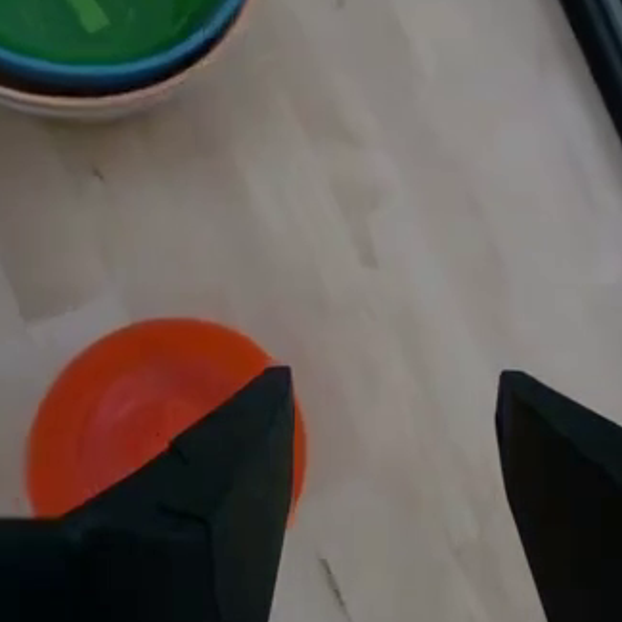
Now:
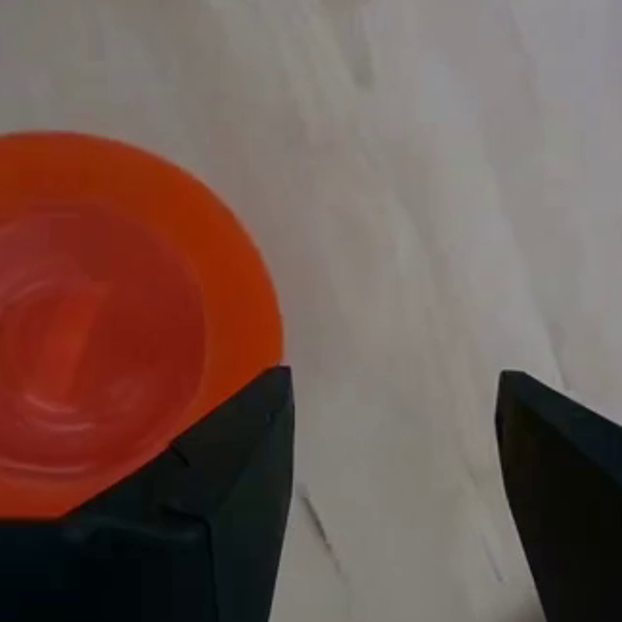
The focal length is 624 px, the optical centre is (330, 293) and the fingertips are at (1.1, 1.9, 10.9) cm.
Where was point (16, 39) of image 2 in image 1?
[143, 250]
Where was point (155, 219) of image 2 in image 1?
[225, 366]
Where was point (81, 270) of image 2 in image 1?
[176, 396]
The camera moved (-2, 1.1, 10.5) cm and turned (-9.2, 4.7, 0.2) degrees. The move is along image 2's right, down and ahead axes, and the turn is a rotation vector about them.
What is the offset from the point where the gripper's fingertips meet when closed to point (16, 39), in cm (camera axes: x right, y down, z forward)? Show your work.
Same point in image 1: (143, 250)
Lens distortion: small
Without the rotation = (143, 250) rotated by (9.2, -4.7, -0.2) degrees = (80, 145)
Shift in y = 145 - 39 = 106 px
Pixels from centre = 145 - 293 = -148 px
Depth = (focal length * move down - pixels from centre * move ahead) / shift = (624 * 1.1 - (-148) * 10.5) / 106 = (686.4 - (-1554)) / 106 = 2240.4 / 106 = 21.1 cm
Right of the camera = (x - centre x) * depth / focal length = (16 - 330) * 21.1 / 624 = -10.6 cm
Down from the camera = (y - centre y) * depth / focal length = (39 - 293) * 21.1 / 624 = -8.6 cm
Offset = (right, down, depth) - fingertips = (-10.6, -8.6, 21.1) - (1.1, 1.9, 10.9) = (-11.7, -10.5, 10.2) cm
Between the fingers? no
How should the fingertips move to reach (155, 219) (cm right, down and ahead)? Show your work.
Same point in image 1: (225, 366)
Lens distortion: small
Without the rotation = (225, 366) rotated by (9.2, -4.7, -0.2) degrees = (172, 266)
Shift in y = 266 - 219 = 47 px
Pixels from centre = 266 - 293 = -27 px
Depth = (focal length * move down - pixels from centre * move ahead) / shift = (624 * 1.1 - (-27) * 10.5) / 47 = (686.4 - (-283.5)) / 47 = 969.9 / 47 = 20.6 cm
Right of the camera = (x - centre x) * depth / focal length = (155 - 330) * 20.6 / 624 = -5.8 cm
Down from the camera = (y - centre y) * depth / focal length = (219 - 293) * 20.6 / 624 = -2.4 cm
Offset = (right, down, depth) - fingertips = (-5.8, -2.4, 20.6) - (1.1, 1.9, 10.9) = (-6.9, -4.3, 9.7) cm
Between the fingers? no
